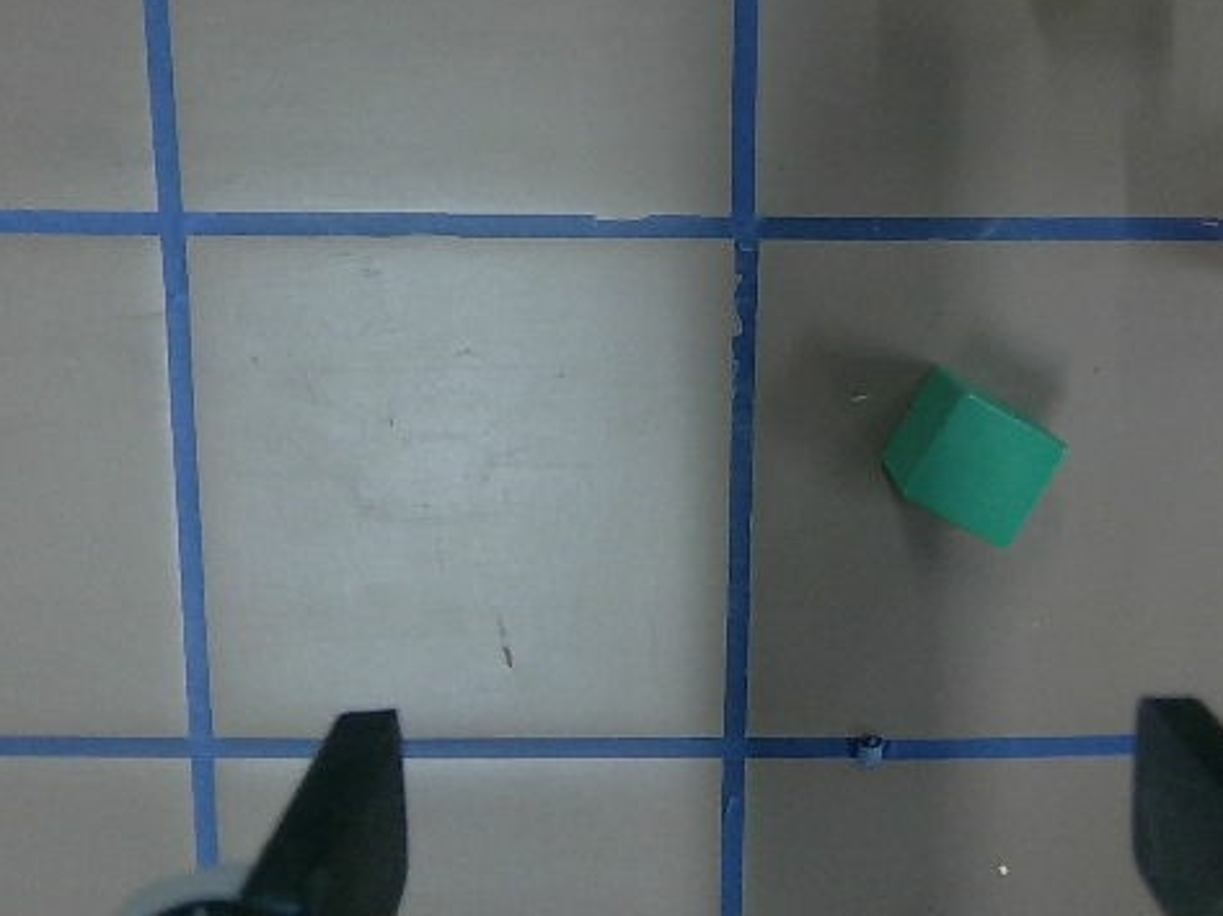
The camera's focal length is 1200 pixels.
Input: If I poke the green cube located at (965, 456) on its left side, will it slide toward the centre of the photo?
[1] no [2] yes
Output: [1]
Input: To spot the green cube located at (965, 456) near the end of an edge-to-edge sweep of the photo, should the sweep begin at the right or left edge?
[1] right [2] left
Output: [2]
